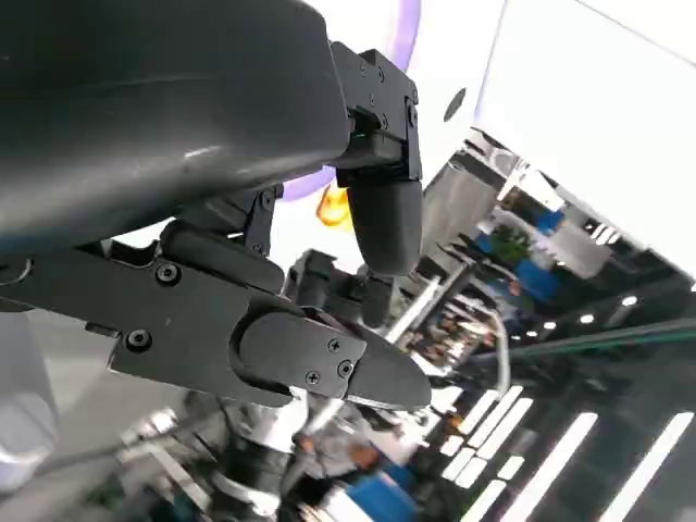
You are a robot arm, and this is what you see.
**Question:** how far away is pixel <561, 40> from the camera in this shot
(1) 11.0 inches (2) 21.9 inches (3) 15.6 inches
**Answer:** (2)

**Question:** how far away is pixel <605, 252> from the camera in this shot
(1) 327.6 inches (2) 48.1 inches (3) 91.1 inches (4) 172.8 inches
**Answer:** (4)

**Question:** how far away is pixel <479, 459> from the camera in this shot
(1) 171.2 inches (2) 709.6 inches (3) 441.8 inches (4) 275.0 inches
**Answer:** (1)

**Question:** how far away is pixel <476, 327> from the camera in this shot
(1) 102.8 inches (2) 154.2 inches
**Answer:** (2)

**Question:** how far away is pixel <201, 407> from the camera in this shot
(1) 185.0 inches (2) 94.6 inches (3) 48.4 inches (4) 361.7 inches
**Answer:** (2)

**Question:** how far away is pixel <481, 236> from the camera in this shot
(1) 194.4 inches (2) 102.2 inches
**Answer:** (1)

